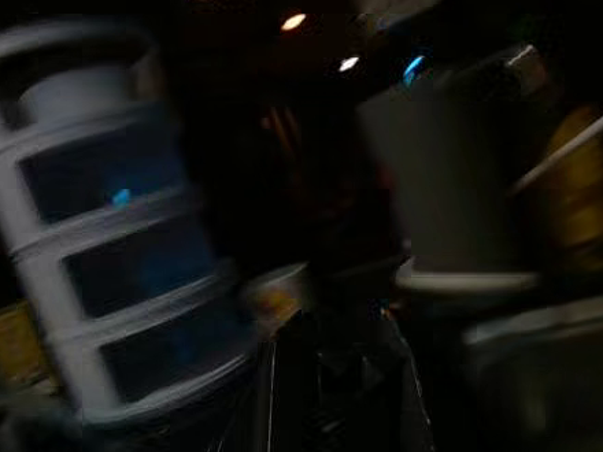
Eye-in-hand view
[request] Which of the spot at (47, 314) and the spot at (315, 299) is the camera farther from?
[reply] the spot at (315, 299)
[request] Distance of the spot at (374, 14) from camera < 0.3 meters?
[reply] no
[request] Can you measure the spot at (47, 314) to the spot at (374, 14) (meters)?
[reply] 0.484 meters
[request] Along the viewing direction, how far away is the spot at (595, 289) (meters)?
[reply] 0.524 meters
[request] how far away is the spot at (100, 348) from the camera in this shot
Give it in meters.
[reply] 0.571 meters
[request] What depth would a depth sensor at the camera report for the spot at (51, 149) (meters)?
[reply] 0.568 meters
[request] Can you tell how far the spot at (187, 291) is from the camera (meters)?
[reply] 0.585 meters
